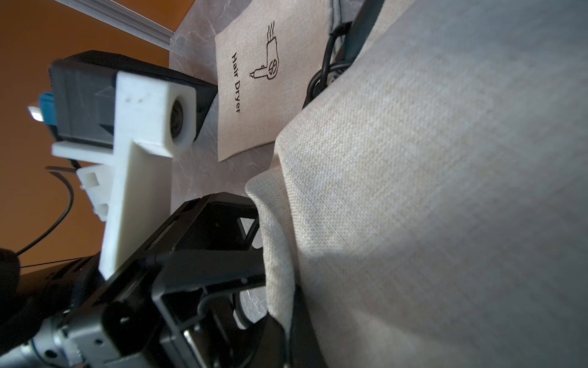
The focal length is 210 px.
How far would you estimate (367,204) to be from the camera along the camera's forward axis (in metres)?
0.07

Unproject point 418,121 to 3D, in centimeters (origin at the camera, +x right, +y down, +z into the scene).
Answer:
(4.3, -1.8, 6.7)

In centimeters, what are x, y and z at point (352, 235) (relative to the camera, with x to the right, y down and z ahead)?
(2.4, 1.9, 7.6)

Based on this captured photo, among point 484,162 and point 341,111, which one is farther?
point 341,111

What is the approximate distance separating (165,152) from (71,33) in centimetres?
74.2

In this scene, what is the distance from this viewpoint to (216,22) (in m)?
0.40

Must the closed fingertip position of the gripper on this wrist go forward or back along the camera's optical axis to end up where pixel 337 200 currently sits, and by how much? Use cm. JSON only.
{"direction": "back", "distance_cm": 1.7}

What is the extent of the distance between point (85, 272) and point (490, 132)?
185 mm

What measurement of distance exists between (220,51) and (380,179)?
0.38 m

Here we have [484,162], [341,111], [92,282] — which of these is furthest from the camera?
[92,282]

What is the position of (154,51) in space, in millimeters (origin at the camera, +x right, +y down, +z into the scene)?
(-421, -377, 650)

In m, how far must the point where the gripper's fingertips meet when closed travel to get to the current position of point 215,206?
0.07

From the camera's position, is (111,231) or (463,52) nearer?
(463,52)

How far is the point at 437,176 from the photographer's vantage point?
0.213 ft

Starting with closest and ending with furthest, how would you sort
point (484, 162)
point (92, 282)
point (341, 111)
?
point (484, 162), point (341, 111), point (92, 282)

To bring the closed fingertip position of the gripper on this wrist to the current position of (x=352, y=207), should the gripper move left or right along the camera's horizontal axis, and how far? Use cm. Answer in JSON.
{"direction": "right", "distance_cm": 2.3}

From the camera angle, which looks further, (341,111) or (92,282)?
(92,282)

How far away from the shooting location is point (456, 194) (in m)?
0.06

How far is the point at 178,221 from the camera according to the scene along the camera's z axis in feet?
0.41

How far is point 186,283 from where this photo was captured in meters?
0.08

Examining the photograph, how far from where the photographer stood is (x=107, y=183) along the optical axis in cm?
9.8

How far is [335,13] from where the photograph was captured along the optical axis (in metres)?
0.20

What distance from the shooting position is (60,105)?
0.08m

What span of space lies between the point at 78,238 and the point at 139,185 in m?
0.66

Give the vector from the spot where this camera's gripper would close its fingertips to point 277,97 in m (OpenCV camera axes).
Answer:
(-0.013, -0.145, 0.159)

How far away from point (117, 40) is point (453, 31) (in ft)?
2.69

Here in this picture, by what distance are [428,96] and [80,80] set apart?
5.02 inches
